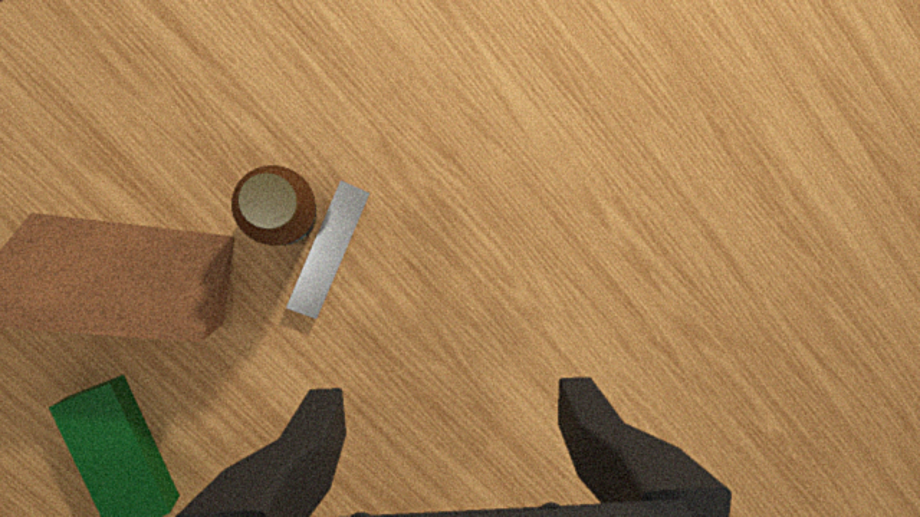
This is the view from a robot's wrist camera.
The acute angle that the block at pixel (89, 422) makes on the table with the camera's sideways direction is 69 degrees.
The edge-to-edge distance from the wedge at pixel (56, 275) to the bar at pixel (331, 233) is 0.04 m.
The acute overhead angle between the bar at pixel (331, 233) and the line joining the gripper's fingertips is 65 degrees.
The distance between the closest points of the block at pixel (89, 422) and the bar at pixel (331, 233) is 0.12 m.
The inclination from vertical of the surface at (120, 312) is 39 degrees.
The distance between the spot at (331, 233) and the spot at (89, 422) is 0.21 m.
